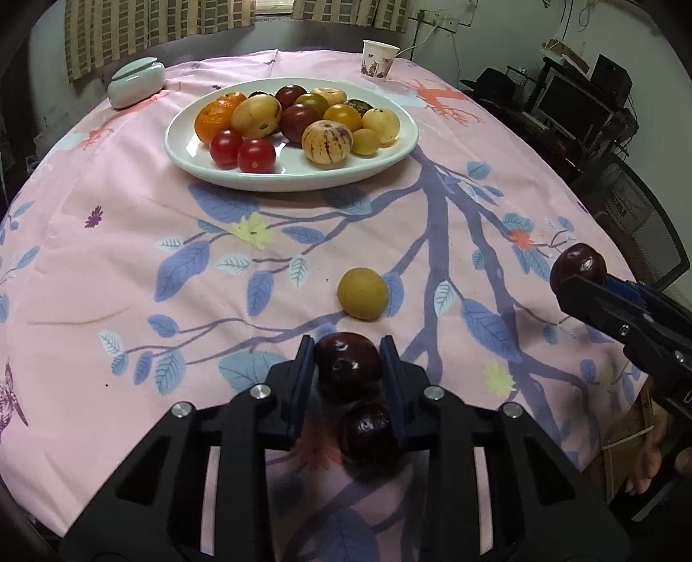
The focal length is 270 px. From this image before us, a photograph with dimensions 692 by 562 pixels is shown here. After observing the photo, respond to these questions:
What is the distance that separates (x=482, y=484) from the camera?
86mm

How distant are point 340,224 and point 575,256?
14.9 centimetres

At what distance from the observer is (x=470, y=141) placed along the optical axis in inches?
11.90

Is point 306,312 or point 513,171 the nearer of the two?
point 306,312

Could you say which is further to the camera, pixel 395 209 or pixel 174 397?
pixel 395 209

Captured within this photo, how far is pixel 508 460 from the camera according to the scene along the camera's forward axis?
48mm

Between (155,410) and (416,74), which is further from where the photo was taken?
(416,74)

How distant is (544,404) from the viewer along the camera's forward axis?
0.373 ft

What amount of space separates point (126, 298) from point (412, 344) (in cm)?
17.9

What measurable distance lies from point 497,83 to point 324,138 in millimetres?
1266

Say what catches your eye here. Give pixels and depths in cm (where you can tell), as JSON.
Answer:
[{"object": "lidded pale ceramic jar", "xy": [135, 82]}, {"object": "pink floral tablecloth", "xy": [129, 268], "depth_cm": 13.7}, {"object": "paper cup", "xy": [378, 59], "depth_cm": 38.0}, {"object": "striped pale melon-like fruit", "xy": [327, 143], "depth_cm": 18.8}, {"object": "white oval plate", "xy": [389, 159], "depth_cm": 18.3}, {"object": "small yellow-brown fruit", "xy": [362, 293], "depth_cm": 13.1}]

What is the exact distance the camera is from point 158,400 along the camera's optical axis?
0.100 m

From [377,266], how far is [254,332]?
0.279ft

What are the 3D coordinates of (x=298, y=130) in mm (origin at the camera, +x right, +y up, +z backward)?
(-43, 127, -208)

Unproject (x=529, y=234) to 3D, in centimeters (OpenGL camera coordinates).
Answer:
(17.4, 3.8, -20.8)

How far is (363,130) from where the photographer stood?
21.6 cm

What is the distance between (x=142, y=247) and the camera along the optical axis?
148 mm

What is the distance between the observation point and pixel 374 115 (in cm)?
22.0
